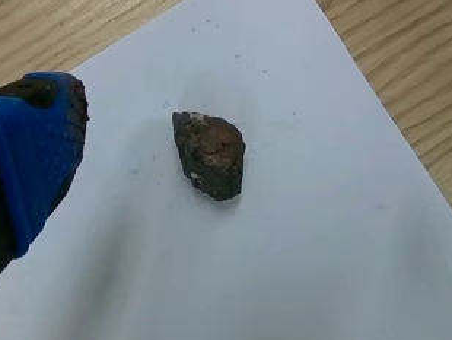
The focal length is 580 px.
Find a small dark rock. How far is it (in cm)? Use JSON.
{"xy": [209, 155], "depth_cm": 15.8}
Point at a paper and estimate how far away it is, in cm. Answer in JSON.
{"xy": [322, 327], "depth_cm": 17.8}
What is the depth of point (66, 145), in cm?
10.2
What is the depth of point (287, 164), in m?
0.181
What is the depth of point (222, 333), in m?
0.174
